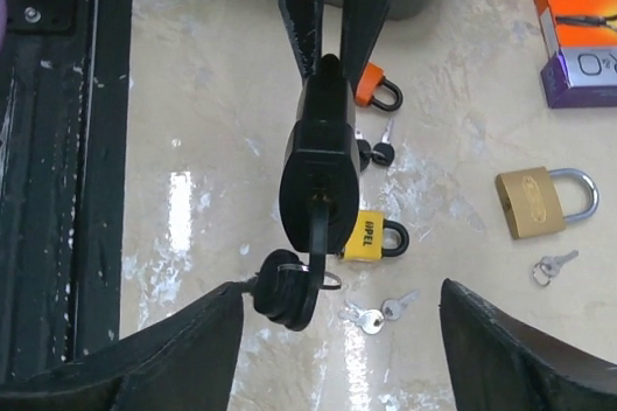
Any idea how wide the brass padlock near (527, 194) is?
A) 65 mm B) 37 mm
A

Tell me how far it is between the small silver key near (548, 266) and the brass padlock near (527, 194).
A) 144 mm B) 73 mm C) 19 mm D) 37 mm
B

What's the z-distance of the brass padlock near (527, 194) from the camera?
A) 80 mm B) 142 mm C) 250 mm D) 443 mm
D

